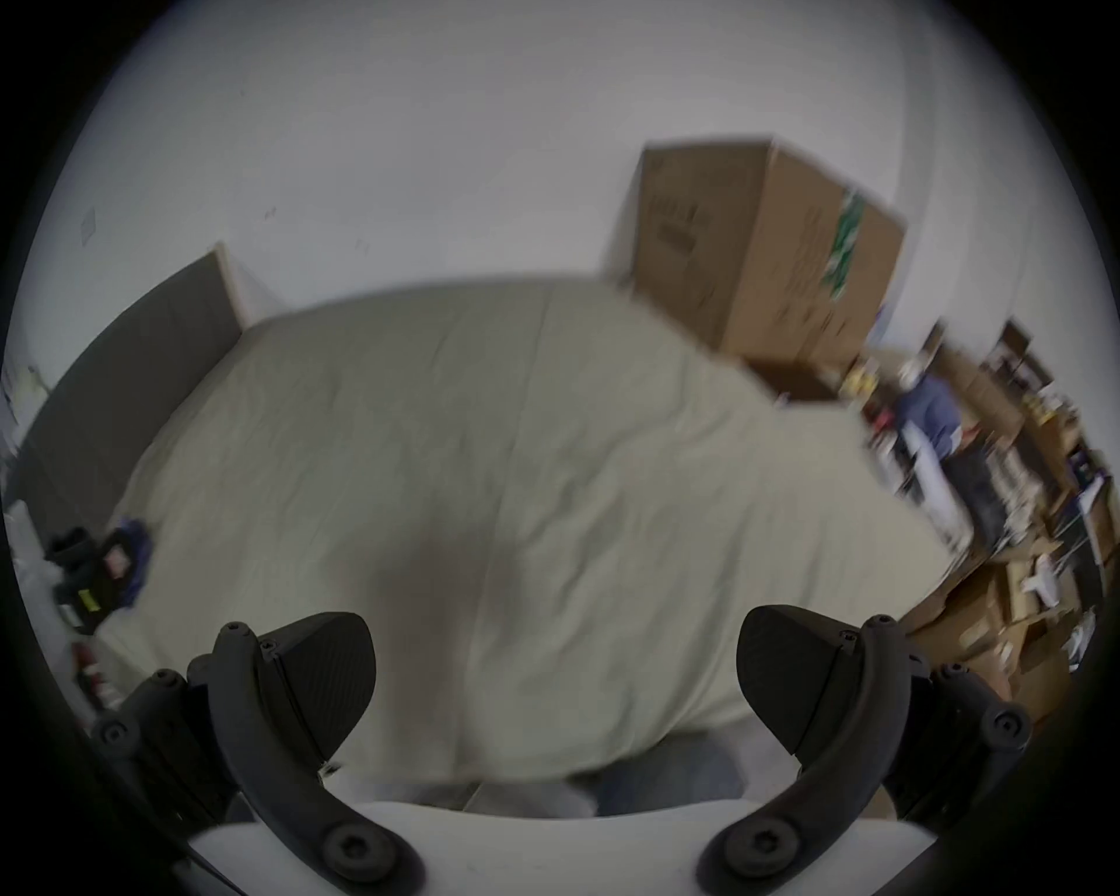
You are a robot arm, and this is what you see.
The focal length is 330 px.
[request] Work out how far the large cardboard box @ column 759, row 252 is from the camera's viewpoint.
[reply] 48.5 cm
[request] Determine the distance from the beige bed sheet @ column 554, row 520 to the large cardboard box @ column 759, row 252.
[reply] 60.7 cm
